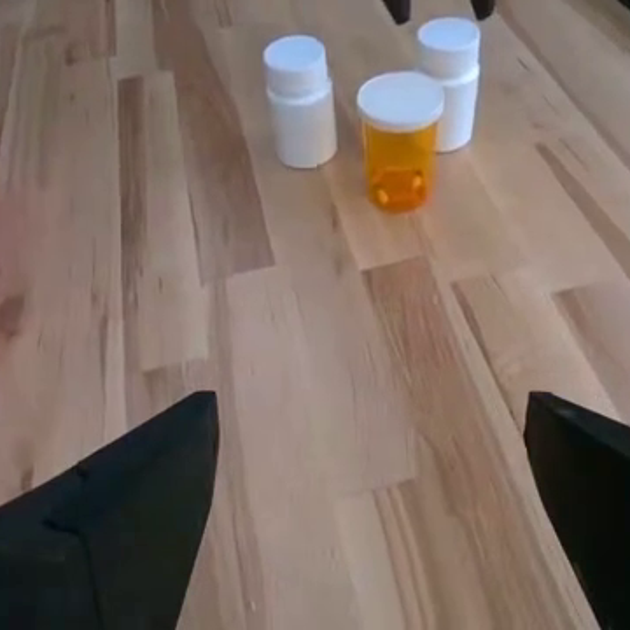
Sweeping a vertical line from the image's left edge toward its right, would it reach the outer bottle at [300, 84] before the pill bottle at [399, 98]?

Yes

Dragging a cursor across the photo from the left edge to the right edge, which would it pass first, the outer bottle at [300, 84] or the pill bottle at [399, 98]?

The outer bottle

